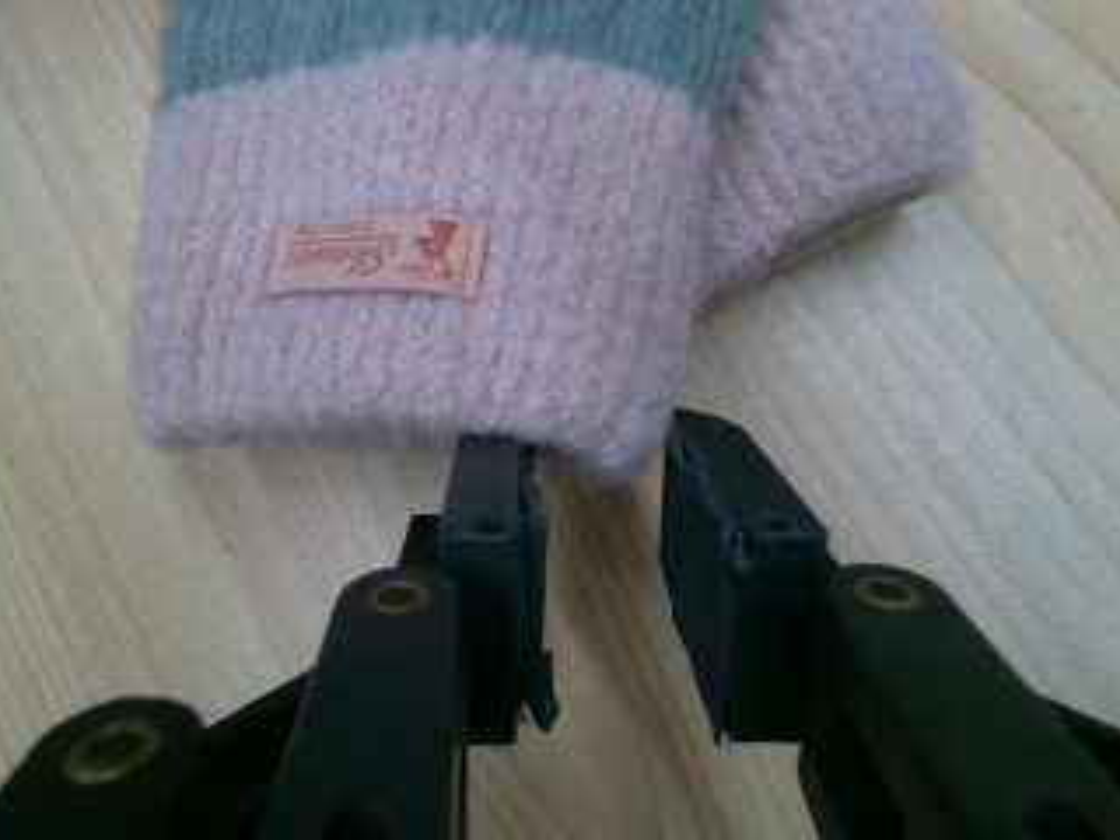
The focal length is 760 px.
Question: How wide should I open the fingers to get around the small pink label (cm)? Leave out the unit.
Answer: 1

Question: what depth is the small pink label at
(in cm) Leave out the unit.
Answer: 10

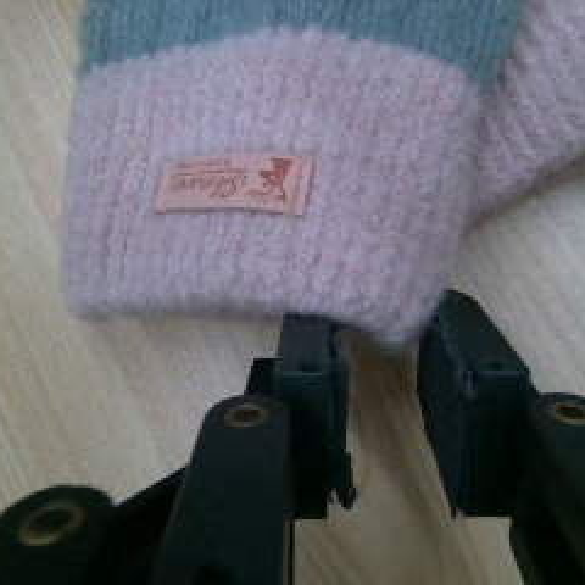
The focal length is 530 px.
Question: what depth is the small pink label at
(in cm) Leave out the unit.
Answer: 10

